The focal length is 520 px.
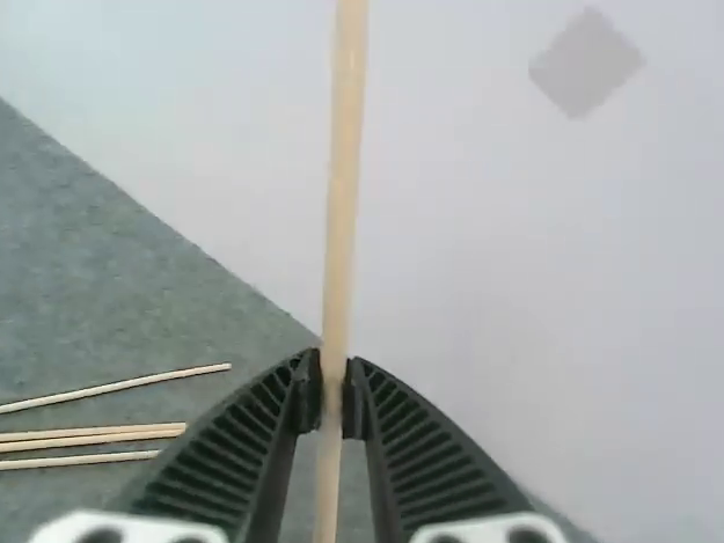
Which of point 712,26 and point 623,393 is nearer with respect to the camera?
point 712,26

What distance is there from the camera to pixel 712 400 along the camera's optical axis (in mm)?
477

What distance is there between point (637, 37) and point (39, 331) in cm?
51.6

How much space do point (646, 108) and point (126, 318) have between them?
0.468 meters

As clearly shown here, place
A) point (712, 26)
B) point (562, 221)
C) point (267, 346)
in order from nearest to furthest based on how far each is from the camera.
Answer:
point (712, 26) < point (562, 221) < point (267, 346)

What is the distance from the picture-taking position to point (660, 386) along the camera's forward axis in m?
0.488

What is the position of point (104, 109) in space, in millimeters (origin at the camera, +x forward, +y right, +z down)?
(562, -276, -174)

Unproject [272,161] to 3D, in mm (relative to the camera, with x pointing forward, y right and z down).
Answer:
(513, -87, -108)

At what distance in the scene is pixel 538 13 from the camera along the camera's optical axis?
374 mm

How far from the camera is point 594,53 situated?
0.373m

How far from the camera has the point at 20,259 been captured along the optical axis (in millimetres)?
482

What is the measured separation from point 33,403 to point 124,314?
0.115m

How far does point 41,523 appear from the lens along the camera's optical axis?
34.8 centimetres

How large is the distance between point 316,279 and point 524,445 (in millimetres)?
292

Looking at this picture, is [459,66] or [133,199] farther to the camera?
[133,199]

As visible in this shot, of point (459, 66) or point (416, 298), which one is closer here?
point (459, 66)

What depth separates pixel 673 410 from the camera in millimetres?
497

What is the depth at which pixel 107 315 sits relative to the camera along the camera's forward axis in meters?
0.485

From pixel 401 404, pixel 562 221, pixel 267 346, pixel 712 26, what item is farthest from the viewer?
pixel 267 346

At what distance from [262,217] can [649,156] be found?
0.356 metres

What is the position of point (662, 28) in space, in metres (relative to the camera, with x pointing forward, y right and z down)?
(0.354, 0.201, -0.163)

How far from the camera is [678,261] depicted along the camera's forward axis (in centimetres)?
42.4

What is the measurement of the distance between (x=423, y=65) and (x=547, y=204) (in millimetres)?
152
